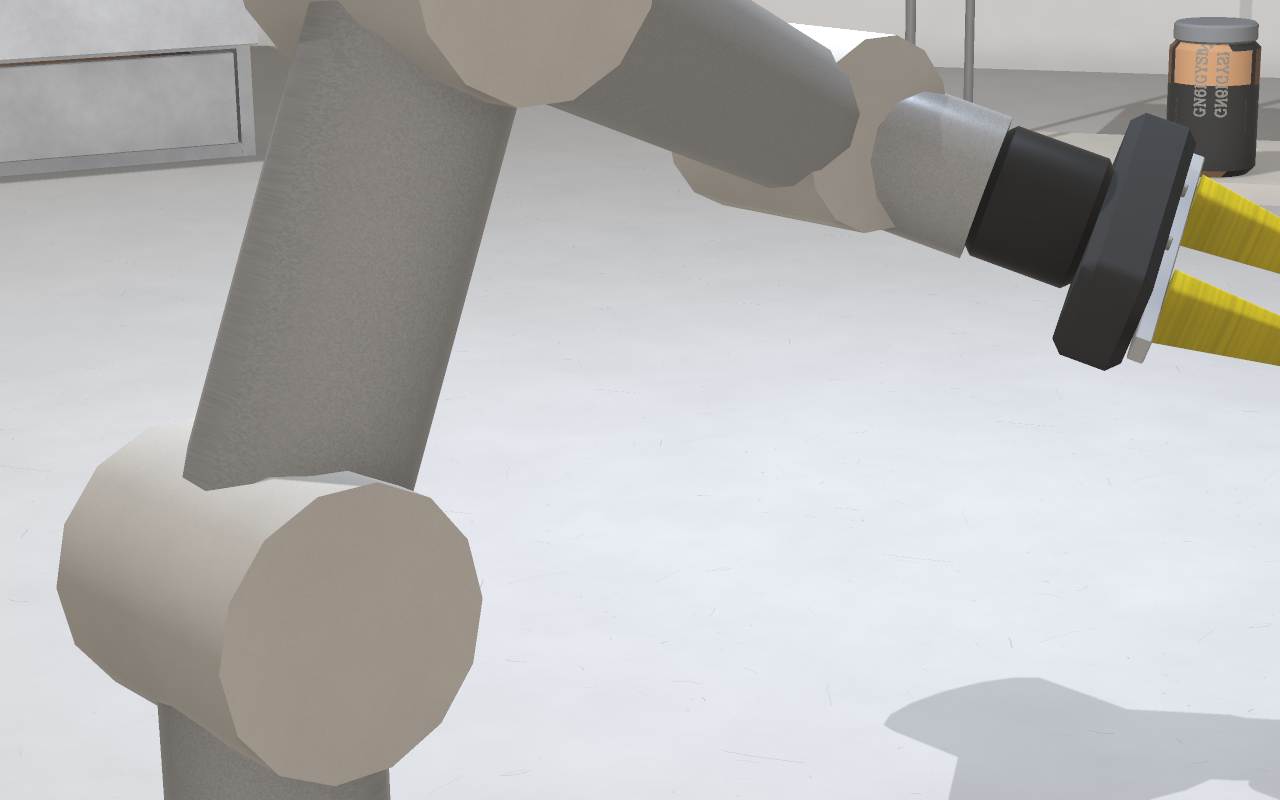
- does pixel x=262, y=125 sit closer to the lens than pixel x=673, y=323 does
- No
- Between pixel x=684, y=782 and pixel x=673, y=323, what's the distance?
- Approx. 0.72 m
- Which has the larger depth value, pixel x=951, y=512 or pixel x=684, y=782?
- Pixel x=951, y=512
